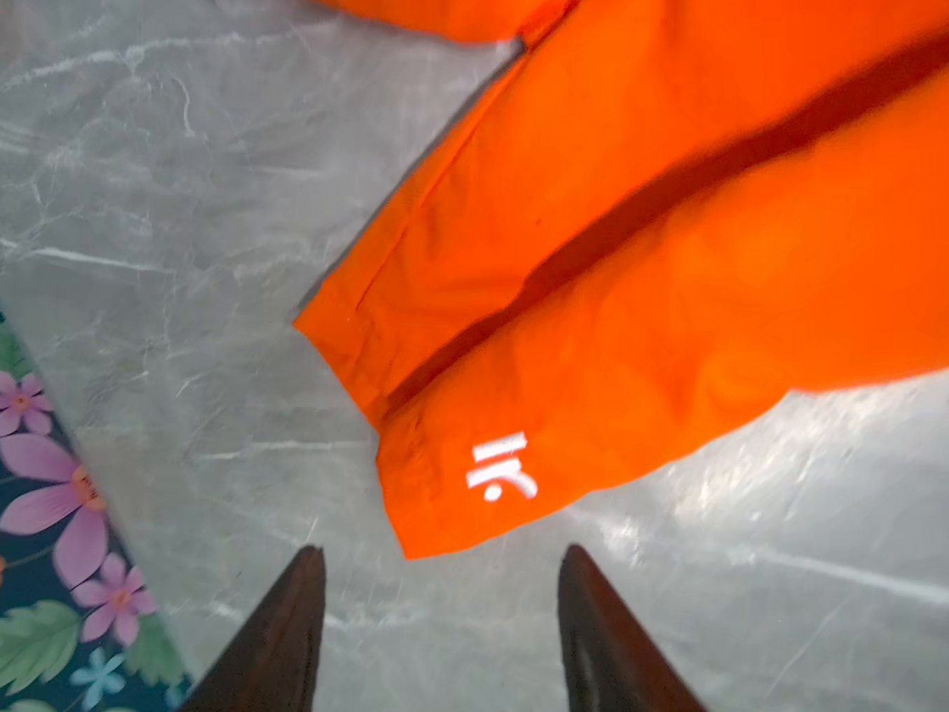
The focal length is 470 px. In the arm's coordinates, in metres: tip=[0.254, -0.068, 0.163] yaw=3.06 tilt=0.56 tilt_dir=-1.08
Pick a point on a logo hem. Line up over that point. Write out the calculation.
Logo hem: at (500, 473)
Where the gripper would land: (525, 431)
Offset right in the picture ~ -0.012 m
Offset up in the picture ~ -0.018 m
Picture right, in the arm's axes = (cos(yaw), sin(yaw)) = (cos(3.06), sin(3.06)) = (-0.997, 0.082)
Picture up, in the arm's axes = (-sin(yaw), cos(yaw)) = (-0.082, -0.997)
Move = offset right * picture right + offset up * picture up = -0.012 * (-0.997, 0.082) + (-0.018) * (-0.082, -0.997) = (0.013, 0.017) m
Target = tip + move = (0.254, -0.068) + (0.013, 0.017) = (0.267, -0.051) m
Length of the move = sqrt(0.013**2 + 0.017**2) = 0.021 m
Lined up to begin with (within 0.02 m)? 0.021 >= 0.02, so no
